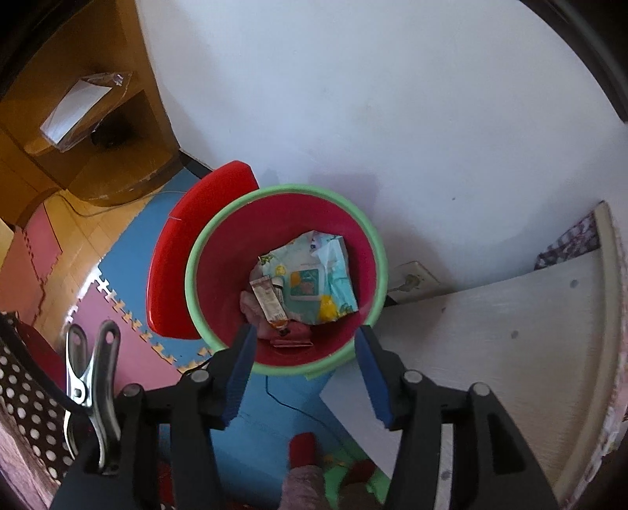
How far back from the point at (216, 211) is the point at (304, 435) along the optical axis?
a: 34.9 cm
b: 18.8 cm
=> a
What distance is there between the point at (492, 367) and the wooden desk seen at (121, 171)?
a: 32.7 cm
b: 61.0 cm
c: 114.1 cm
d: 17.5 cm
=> c
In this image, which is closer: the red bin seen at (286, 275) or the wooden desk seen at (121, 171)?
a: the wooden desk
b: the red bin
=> b
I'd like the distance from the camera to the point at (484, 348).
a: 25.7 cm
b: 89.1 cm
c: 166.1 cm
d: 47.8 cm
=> a
